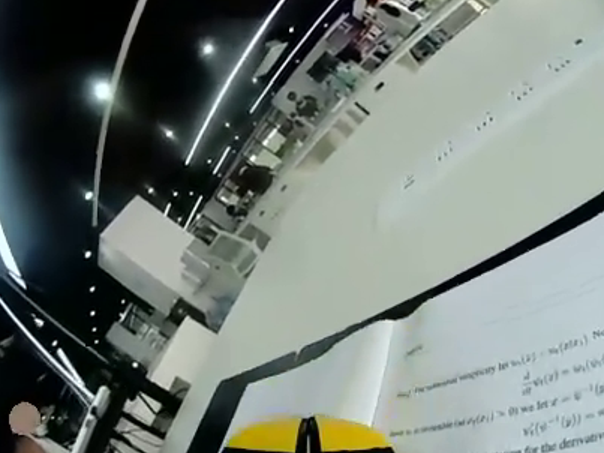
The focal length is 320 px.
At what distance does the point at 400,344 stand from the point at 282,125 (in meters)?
5.204

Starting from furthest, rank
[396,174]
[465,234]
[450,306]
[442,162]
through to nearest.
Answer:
[396,174], [442,162], [465,234], [450,306]

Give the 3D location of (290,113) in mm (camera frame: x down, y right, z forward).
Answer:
(-1910, -195, 5086)

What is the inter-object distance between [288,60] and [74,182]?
390.7cm

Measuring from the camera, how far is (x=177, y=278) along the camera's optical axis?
405.2 centimetres

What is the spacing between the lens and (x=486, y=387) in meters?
0.069

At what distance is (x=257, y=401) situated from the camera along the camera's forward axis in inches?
8.36

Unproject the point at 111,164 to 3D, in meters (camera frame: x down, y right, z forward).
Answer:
(-0.912, -2.452, 3.563)

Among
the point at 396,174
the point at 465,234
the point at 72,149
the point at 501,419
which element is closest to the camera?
the point at 501,419

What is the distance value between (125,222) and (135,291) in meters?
1.061

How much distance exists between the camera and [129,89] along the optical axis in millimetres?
3057

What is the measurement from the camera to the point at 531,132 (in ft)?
0.465

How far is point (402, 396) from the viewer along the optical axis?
9.4cm

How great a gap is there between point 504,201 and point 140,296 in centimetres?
499.6

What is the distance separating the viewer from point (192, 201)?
5006mm

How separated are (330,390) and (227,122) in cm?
531.8

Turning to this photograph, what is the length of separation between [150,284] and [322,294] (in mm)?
4418

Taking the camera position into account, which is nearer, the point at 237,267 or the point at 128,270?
the point at 237,267

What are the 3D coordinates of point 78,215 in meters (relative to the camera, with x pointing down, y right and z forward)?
(-0.283, -2.957, 3.477)

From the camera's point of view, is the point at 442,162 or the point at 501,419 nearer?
the point at 501,419

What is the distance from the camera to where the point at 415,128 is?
13.72 inches

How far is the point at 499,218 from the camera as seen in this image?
127mm

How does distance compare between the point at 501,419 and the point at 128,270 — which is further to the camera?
the point at 128,270
